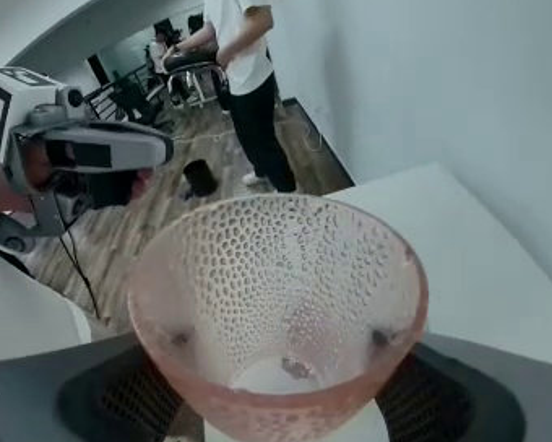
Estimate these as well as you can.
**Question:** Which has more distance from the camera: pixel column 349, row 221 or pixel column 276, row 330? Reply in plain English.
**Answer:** Pixel column 276, row 330 is farther.

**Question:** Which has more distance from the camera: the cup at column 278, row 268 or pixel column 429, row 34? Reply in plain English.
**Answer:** Pixel column 429, row 34 is farther.

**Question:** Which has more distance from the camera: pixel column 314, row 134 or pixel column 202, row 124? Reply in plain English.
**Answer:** Pixel column 202, row 124 is farther.

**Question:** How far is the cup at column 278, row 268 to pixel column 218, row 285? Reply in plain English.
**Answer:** Straight line: 2.6 centimeters.

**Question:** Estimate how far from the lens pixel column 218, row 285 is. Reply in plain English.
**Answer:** Somewhere near 9.8 centimeters.

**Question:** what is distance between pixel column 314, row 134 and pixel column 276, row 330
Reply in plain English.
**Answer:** About 251.1 centimeters, straight-line.

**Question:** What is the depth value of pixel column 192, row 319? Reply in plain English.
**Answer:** Close to 9.3 centimeters.

